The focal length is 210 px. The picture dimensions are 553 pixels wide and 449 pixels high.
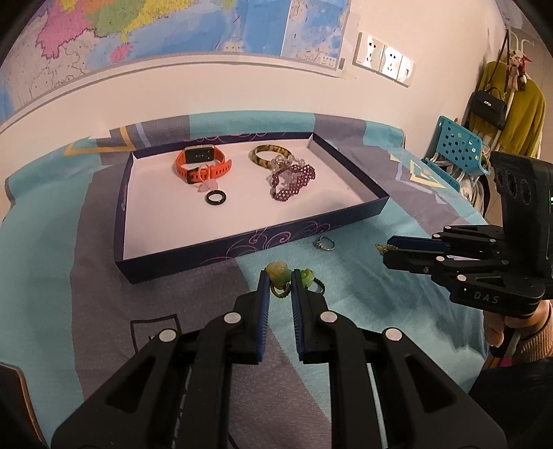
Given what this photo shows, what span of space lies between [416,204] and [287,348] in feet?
1.005

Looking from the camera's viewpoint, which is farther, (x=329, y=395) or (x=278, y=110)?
(x=278, y=110)

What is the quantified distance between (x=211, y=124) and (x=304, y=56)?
223 millimetres

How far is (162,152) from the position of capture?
9.87 inches

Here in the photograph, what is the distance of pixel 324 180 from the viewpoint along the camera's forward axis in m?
0.294

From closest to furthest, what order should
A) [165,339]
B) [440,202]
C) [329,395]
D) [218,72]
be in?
[165,339]
[329,395]
[218,72]
[440,202]

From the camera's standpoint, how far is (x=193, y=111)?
0.309 m

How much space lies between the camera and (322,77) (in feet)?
1.186

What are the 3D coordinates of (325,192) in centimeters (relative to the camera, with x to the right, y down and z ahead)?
(6.1, -3.9, 27.3)

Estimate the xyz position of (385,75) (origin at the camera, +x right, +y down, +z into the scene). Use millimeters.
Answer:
(278, -383, 403)

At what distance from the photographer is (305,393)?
110 millimetres

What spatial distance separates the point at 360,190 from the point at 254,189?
14.8 cm

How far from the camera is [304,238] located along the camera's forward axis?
0.212 metres

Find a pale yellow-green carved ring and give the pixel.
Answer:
(278, 273)

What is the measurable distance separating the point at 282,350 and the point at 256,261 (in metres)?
0.081

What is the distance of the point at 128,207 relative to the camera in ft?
0.642

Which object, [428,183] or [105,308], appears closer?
[105,308]

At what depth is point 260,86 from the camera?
12.99 inches
